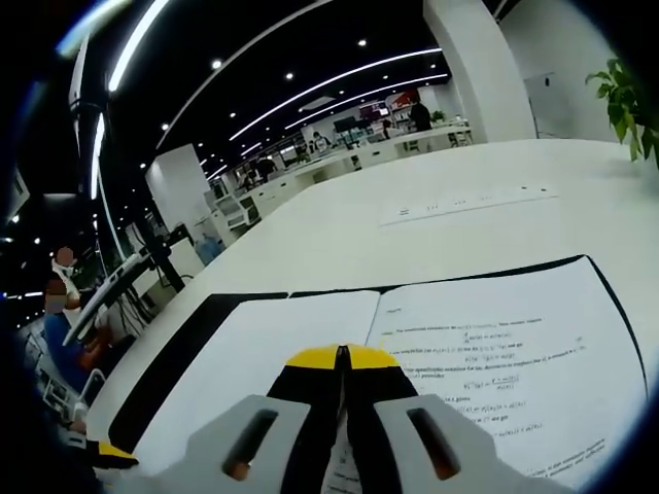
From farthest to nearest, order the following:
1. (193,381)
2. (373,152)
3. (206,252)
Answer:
(206,252) → (373,152) → (193,381)

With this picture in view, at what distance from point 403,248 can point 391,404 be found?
192mm

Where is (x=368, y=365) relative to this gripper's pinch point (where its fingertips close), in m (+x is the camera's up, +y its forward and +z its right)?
(0.014, -0.043, 0.009)

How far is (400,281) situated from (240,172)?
19.630ft

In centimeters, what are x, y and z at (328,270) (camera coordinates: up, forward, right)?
(-2.1, 25.0, -1.0)

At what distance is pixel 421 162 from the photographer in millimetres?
618

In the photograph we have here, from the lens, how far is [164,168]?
10.441ft

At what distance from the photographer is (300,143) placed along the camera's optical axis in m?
5.370

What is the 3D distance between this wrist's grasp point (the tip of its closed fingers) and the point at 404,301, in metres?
0.057

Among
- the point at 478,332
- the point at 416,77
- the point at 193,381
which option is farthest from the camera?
the point at 416,77

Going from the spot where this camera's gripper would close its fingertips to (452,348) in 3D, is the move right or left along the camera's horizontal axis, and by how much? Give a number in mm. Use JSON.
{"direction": "right", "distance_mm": 60}

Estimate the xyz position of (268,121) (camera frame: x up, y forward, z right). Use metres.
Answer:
(3.512, 4.890, -1.876)

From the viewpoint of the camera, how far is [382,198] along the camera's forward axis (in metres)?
0.415

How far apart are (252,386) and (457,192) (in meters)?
0.369

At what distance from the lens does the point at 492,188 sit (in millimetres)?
274

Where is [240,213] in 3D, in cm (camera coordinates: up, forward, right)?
(55.5, 287.3, -140.0)

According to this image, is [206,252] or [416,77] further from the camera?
[416,77]

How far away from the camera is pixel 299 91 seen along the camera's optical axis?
4.007 m

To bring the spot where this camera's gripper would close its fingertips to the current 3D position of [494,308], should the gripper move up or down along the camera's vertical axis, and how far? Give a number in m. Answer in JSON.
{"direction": "up", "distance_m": 0.026}

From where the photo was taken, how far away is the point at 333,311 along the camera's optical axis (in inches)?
6.84

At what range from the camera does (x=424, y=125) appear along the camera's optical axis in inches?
137.77

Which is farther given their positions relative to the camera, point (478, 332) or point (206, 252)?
point (206, 252)

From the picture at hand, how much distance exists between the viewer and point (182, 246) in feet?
5.368

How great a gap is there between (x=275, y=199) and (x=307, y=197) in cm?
194.4

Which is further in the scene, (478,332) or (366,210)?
(366,210)

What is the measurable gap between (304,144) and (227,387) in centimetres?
613.0

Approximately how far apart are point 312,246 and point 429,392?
0.274 m
